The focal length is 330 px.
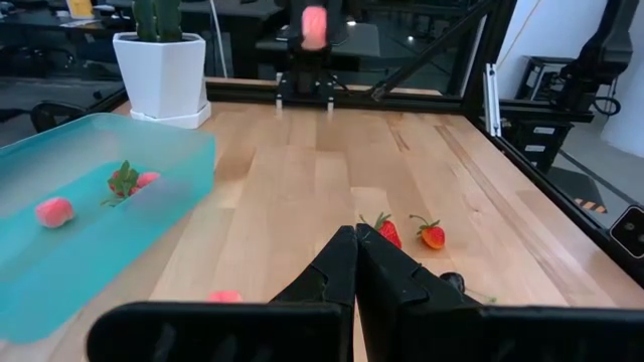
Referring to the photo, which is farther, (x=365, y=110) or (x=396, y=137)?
(x=365, y=110)

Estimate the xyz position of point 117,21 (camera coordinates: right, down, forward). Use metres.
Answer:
(-1.118, -0.877, 1.734)

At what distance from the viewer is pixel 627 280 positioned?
13.18 inches

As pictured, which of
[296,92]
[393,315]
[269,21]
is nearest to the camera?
[393,315]

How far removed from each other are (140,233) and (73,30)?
197.3cm

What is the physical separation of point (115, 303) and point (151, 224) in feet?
0.258

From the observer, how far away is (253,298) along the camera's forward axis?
28.6cm

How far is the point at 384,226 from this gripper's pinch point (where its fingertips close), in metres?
0.232

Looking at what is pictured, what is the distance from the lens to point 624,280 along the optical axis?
335mm

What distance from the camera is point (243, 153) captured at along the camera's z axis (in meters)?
0.510

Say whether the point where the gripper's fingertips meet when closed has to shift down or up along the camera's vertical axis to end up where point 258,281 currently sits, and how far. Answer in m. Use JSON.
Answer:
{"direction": "down", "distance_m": 0.071}

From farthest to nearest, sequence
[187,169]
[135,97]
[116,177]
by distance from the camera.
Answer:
[135,97], [116,177], [187,169]

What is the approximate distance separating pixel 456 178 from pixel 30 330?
0.496 meters

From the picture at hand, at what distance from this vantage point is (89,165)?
429 mm

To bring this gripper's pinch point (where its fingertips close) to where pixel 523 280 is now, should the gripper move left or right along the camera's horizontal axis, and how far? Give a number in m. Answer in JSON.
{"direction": "right", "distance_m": 0.190}

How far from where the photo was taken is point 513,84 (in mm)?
3251

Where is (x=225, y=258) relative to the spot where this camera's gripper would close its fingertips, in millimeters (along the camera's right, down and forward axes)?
(-108, 55, 213)

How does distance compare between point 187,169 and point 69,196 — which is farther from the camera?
point 69,196

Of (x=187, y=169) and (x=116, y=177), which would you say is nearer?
(x=187, y=169)

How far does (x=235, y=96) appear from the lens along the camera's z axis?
2.310 feet

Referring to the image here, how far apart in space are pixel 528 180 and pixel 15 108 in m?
3.700

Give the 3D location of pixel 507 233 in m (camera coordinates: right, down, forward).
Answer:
(0.218, 0.059, 0.386)

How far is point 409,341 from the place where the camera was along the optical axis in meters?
0.056

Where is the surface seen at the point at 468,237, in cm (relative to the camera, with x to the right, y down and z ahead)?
(16.5, 6.2, 37.4)

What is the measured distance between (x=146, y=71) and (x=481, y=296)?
53.8cm

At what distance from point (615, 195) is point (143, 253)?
9.382 ft

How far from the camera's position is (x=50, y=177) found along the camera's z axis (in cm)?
38.6
